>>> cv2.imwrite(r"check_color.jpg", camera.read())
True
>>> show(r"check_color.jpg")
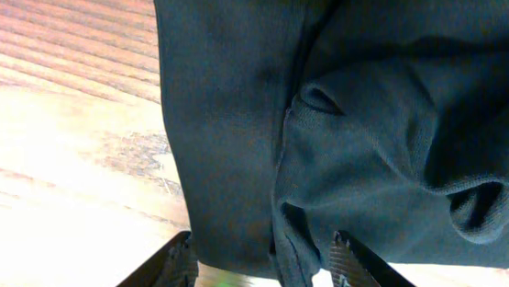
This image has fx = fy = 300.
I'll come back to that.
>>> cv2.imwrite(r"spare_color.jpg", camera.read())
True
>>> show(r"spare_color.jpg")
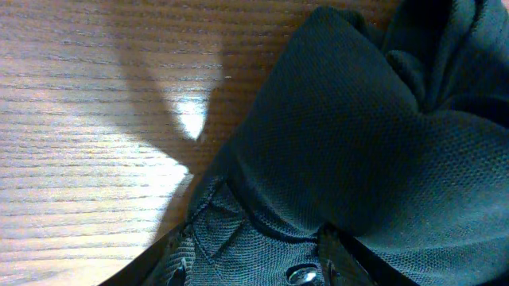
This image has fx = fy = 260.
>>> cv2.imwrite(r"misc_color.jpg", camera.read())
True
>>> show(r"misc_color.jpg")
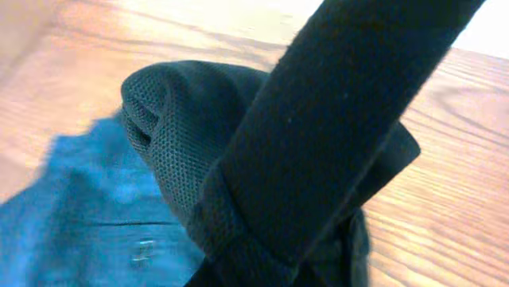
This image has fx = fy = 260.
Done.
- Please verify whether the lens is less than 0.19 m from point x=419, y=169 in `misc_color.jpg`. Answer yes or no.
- no
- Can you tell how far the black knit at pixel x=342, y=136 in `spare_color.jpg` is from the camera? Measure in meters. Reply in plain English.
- About 0.073 m from the camera.
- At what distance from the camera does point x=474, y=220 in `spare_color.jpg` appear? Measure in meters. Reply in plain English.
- Looks like 0.073 m.
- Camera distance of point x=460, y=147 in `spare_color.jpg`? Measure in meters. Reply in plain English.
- Maybe 0.064 m.
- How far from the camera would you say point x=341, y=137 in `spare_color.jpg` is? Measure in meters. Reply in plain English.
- Looks like 0.073 m.
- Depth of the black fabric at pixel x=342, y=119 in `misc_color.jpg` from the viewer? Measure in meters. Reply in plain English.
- The depth is 0.057 m.
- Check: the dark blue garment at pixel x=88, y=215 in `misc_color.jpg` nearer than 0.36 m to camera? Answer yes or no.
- yes
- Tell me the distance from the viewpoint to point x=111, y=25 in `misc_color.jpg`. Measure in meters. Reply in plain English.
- Maybe 0.421 m.
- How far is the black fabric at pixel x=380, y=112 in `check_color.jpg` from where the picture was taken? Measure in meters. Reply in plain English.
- Estimated at 0.123 m.
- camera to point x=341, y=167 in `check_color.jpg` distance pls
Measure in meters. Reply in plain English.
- I'd estimate 0.140 m.
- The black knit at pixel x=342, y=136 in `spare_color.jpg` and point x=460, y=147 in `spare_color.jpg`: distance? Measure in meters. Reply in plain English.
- I get 0.029 m.
